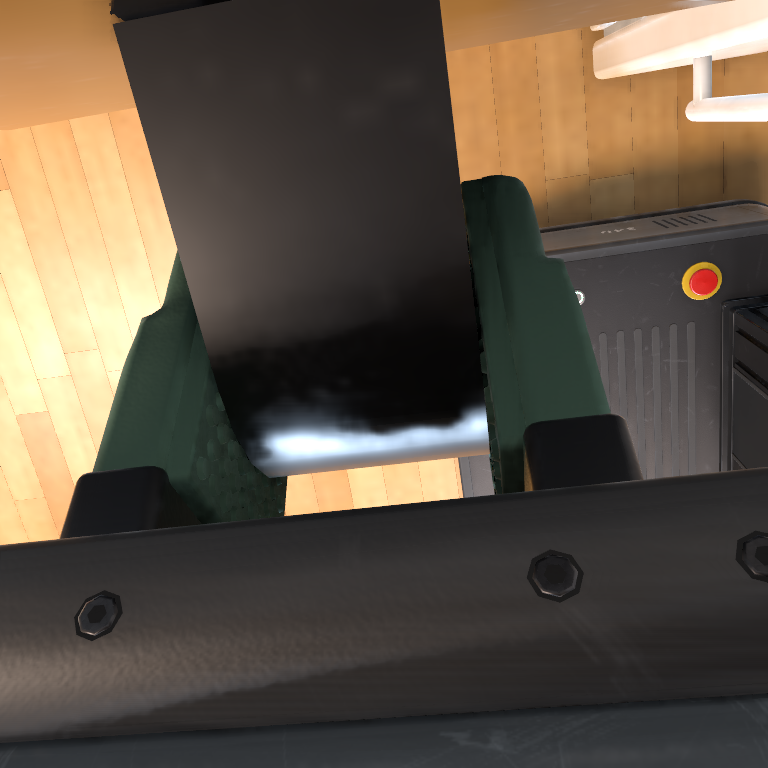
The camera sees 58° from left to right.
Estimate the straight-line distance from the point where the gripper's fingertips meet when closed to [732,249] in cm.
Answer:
85.5

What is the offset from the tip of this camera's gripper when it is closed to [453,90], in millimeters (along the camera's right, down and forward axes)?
(107, -420, 915)

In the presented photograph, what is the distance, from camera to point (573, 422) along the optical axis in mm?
78

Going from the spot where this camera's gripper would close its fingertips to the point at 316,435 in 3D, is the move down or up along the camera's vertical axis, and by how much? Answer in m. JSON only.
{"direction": "down", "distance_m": 0.027}

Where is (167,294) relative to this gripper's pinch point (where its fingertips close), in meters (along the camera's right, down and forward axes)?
(-0.031, 0.005, -0.022)

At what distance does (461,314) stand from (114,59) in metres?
0.067

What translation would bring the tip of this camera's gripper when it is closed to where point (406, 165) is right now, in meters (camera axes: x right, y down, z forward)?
(0.006, -0.007, -0.048)

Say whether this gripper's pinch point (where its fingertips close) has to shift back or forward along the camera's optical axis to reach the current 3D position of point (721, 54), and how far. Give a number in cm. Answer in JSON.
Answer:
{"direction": "forward", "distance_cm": 59.3}

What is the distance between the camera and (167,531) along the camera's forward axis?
0.236 feet

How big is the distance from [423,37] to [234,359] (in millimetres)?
46

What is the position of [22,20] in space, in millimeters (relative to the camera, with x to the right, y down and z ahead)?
(-37, -37, 72)

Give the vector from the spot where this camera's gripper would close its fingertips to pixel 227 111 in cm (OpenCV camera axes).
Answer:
(-1.5, -1.2, -4.9)

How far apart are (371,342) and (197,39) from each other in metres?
0.041

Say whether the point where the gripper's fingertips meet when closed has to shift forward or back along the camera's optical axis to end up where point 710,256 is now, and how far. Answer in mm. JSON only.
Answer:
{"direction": "forward", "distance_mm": 729}

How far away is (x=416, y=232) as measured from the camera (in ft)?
0.280

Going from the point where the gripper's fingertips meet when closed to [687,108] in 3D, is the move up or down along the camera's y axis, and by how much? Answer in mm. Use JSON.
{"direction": "up", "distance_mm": 268}

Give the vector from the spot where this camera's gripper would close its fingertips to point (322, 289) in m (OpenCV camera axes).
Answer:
(-0.005, 0.007, -0.041)

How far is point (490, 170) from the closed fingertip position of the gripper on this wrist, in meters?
1.015

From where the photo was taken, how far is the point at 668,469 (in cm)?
96.3

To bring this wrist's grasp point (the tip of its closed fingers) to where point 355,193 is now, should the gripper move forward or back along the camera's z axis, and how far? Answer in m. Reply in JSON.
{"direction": "back", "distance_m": 0.046}
